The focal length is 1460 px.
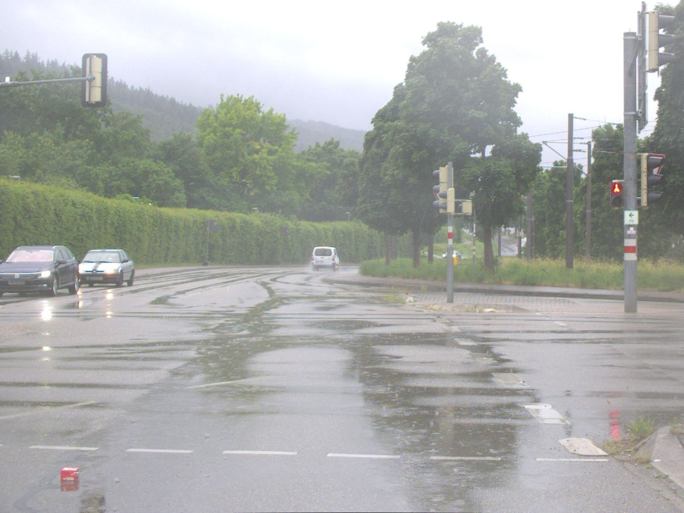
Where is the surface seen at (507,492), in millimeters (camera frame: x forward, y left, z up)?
(8597, -969, -1374)

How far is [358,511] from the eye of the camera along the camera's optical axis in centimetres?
808

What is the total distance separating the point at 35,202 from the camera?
60835 millimetres

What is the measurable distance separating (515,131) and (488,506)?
45.1m

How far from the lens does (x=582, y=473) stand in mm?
9406

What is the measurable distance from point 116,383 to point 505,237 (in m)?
40.8

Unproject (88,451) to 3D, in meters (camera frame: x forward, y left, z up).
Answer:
(10.46, 1.81, -1.38)

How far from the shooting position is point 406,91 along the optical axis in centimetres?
6442

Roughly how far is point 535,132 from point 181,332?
3389 cm

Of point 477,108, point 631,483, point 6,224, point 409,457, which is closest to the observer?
point 631,483

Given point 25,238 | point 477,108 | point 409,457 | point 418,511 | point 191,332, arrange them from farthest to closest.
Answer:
1. point 25,238
2. point 477,108
3. point 191,332
4. point 409,457
5. point 418,511

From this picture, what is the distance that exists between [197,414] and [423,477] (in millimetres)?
3568

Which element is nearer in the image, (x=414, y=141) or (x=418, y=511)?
(x=418, y=511)

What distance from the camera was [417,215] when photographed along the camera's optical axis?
209ft

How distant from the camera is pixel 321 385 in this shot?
14984 mm

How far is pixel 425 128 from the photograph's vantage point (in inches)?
2086

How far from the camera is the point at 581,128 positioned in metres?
64.0

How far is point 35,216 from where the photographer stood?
199 ft

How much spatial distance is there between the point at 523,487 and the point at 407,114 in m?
55.8

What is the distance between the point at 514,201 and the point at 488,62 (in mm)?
5161

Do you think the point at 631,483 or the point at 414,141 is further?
the point at 414,141

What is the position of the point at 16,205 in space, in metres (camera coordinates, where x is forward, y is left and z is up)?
(57.32, 12.72, 1.96)

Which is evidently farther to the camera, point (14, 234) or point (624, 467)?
point (14, 234)
